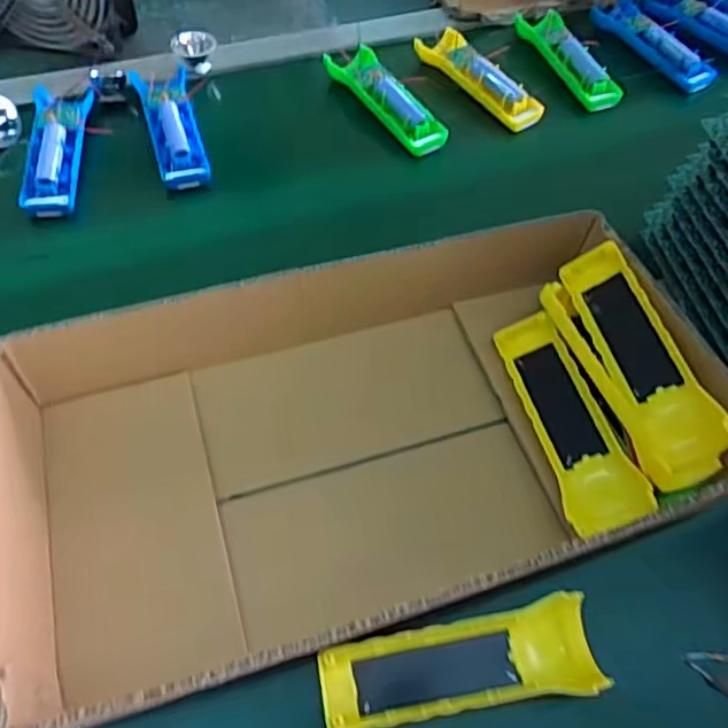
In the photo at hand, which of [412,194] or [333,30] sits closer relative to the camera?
[412,194]

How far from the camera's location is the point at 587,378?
0.431 metres

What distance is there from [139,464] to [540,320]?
290 millimetres

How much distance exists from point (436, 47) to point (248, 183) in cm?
24.5

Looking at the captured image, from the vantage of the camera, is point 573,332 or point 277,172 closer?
point 573,332

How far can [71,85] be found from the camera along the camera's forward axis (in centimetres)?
63.0

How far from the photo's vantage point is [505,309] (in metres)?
0.481

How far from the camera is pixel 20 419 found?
40.1 cm

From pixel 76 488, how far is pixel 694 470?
37.8 cm

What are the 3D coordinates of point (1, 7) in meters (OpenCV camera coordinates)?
(-0.358, -0.352, 0.652)

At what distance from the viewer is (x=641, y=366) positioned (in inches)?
16.67

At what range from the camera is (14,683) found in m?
0.300

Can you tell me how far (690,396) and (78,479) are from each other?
0.382 metres

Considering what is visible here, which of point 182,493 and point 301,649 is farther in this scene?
point 182,493

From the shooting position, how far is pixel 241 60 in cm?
68.5

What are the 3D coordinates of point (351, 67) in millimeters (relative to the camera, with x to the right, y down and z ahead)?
(-12, -302, 670)

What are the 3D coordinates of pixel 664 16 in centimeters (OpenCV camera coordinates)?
(32.9, -38.1, 72.4)

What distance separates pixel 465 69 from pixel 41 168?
412 mm

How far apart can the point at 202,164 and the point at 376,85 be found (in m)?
0.189

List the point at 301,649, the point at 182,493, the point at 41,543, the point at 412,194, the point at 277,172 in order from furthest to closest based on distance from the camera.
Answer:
the point at 277,172, the point at 412,194, the point at 182,493, the point at 41,543, the point at 301,649

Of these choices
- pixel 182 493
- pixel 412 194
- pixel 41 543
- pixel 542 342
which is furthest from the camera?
pixel 412 194

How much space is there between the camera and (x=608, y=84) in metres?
0.659

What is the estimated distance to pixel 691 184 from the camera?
483mm
